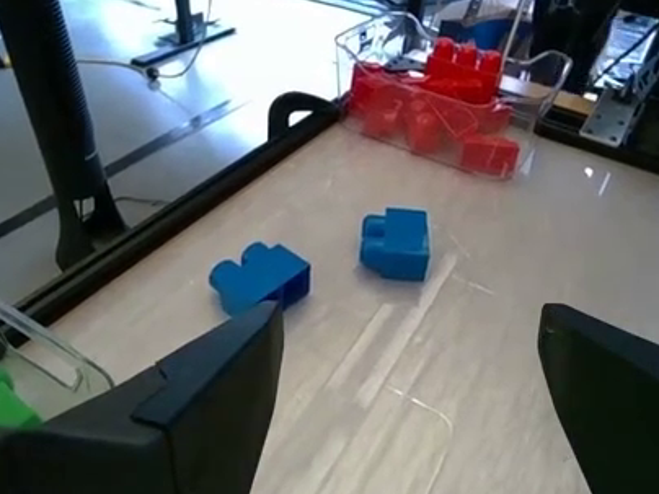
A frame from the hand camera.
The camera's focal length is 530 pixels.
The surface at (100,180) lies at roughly 155.9 cm from the camera.
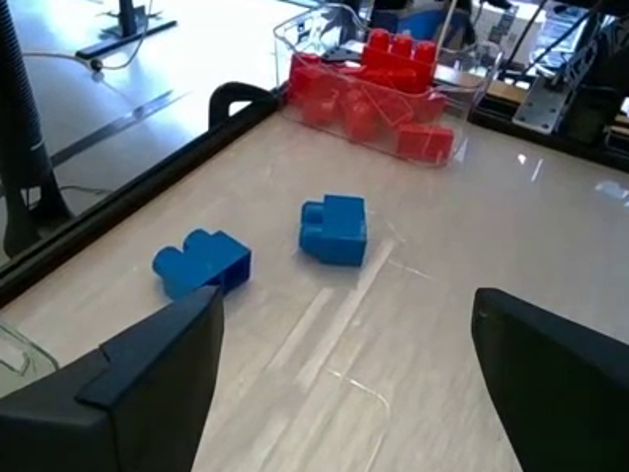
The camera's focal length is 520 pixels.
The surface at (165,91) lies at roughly 252.1 cm from the camera.
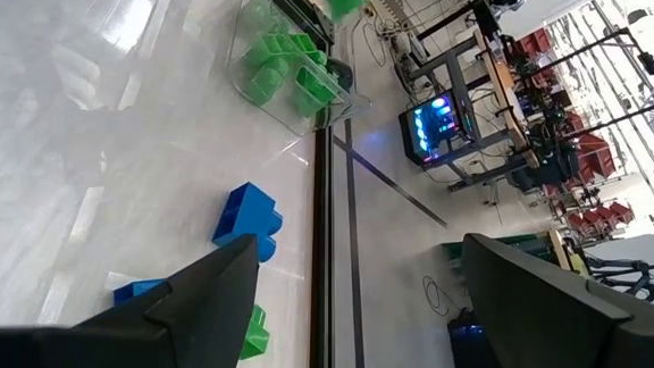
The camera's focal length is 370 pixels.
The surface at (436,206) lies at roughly 331.3 cm from the camera.
